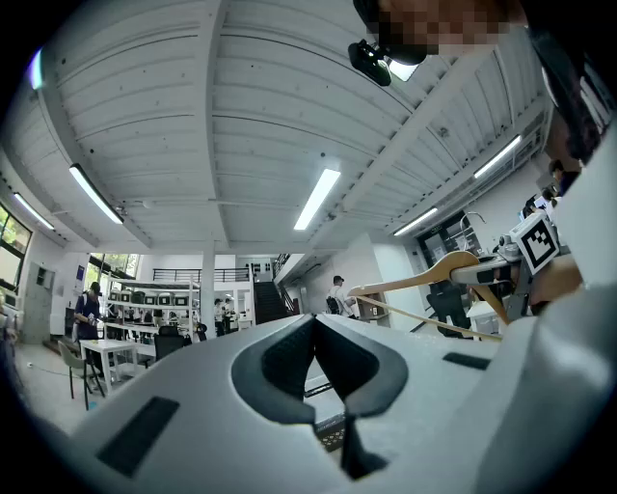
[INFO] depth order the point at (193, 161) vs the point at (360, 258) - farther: the point at (360, 258)
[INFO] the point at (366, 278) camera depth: 345 cm
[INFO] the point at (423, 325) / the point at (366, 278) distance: 199 cm
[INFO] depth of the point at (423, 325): 286 cm
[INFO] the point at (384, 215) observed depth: 315 cm
